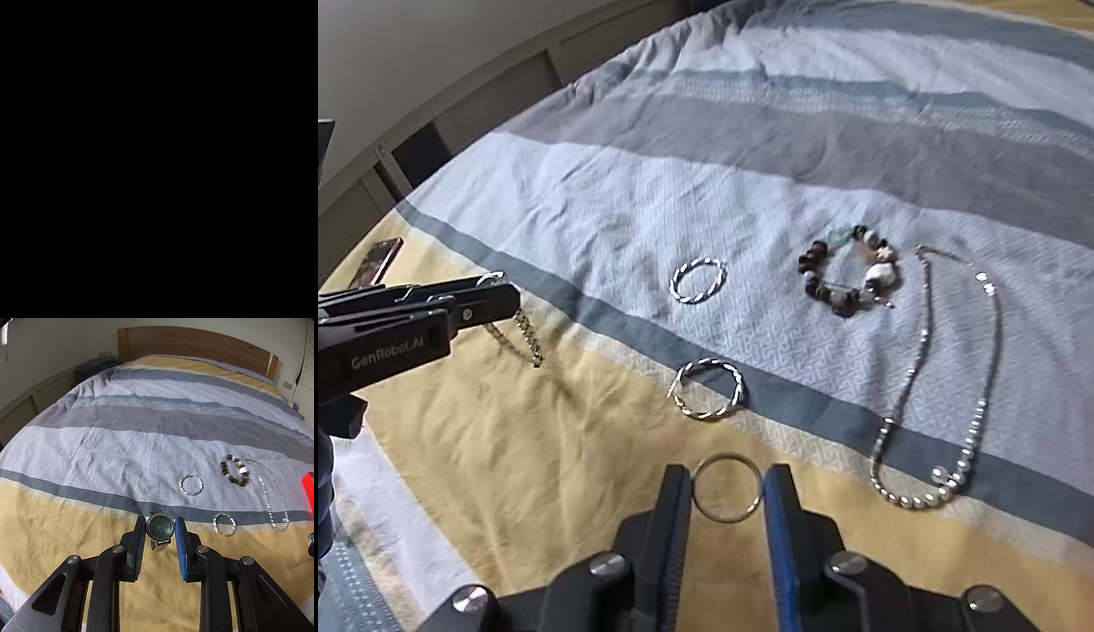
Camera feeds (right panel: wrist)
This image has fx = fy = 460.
> What's the distance from my viewpoint to the point at (897, 462), in cm?
19.0 centimeters
> Say which is more distant from the camera: the point at (344, 414) or the point at (1000, 290).
the point at (1000, 290)
> How much distance separates the camera from the point at (706, 56), in cm?
72.8 centimeters
> distance from the point at (897, 462) to the point at (620, 121), in cm?
53.0 centimeters
